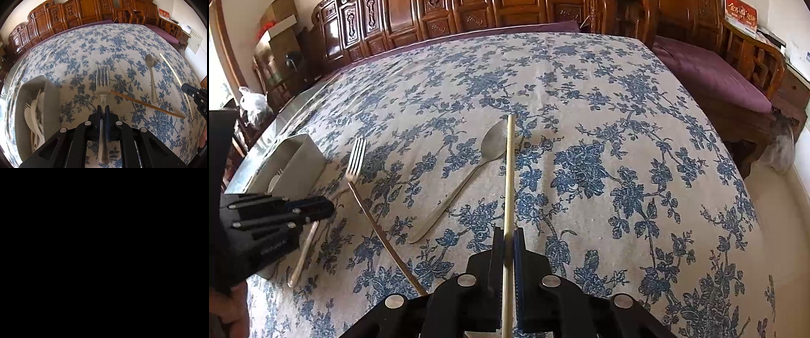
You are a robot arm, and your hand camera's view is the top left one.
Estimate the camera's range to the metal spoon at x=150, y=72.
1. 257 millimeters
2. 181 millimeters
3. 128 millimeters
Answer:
2.
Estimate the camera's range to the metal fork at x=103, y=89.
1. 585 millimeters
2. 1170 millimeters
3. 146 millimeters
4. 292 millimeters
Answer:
3.
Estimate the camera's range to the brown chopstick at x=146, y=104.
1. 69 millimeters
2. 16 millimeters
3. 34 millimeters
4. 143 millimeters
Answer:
4.
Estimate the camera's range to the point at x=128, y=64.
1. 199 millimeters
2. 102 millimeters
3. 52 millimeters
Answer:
1.
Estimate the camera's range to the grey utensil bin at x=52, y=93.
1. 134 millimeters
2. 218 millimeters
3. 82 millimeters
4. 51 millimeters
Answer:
1.
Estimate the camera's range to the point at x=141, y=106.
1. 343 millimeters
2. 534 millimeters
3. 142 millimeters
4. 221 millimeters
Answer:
3.
